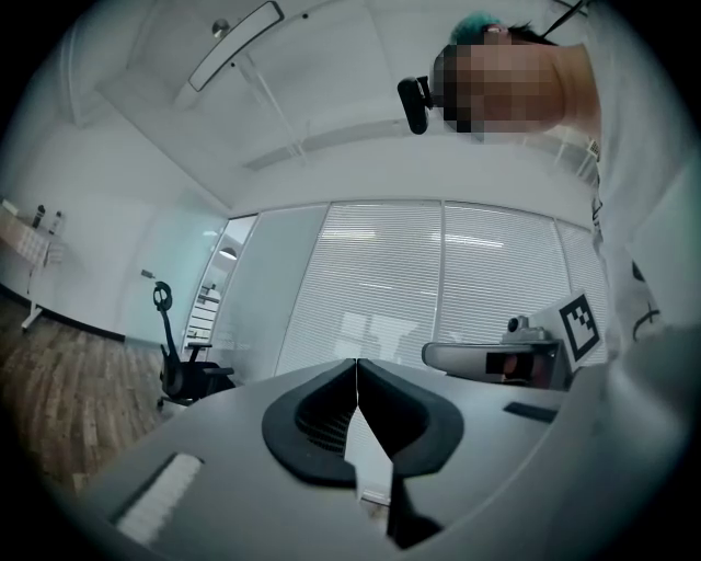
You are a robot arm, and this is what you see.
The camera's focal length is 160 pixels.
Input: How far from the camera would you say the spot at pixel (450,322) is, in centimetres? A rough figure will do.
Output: Around 97 centimetres.
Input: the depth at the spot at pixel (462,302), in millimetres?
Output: Around 982 millimetres.
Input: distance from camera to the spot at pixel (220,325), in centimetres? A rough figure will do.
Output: Around 161 centimetres.
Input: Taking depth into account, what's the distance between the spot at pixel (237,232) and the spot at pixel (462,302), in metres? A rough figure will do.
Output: Around 3.40 metres.
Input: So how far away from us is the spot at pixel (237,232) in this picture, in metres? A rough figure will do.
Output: Around 2.59 metres.
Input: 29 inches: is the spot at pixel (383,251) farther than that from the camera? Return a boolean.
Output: True
